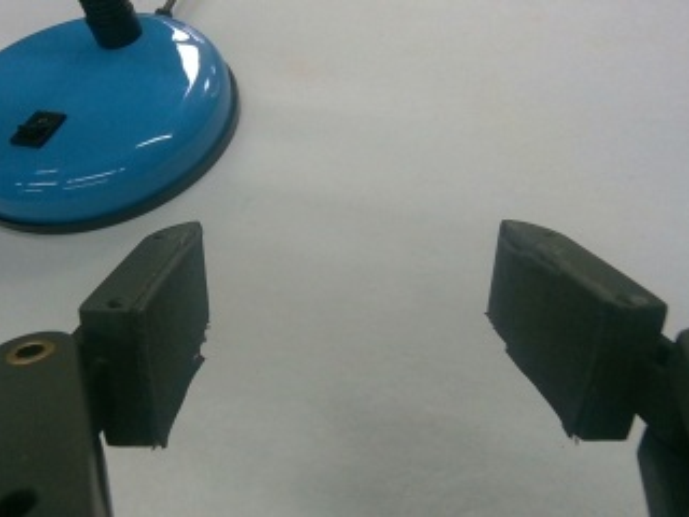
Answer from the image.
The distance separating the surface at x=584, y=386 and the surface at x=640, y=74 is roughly 9.3 in.
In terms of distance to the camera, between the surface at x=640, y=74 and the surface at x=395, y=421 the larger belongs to the surface at x=640, y=74.
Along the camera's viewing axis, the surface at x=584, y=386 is 3.0 in out.
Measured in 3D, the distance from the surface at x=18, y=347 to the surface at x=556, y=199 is 7.7 in.
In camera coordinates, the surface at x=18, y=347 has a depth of 2.6 in.
